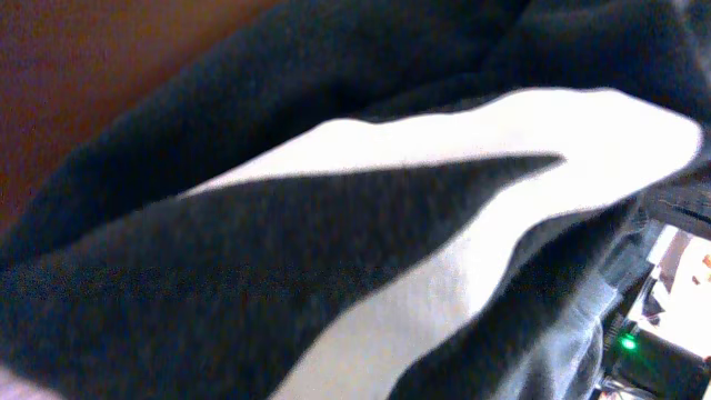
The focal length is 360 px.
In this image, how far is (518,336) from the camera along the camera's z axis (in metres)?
0.075

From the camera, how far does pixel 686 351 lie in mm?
343

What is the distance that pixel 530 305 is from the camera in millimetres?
79

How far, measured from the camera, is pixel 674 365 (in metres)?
0.342

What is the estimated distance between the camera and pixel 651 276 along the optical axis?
38.7cm

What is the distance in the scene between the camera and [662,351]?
35.1cm

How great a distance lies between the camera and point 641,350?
1.182 ft
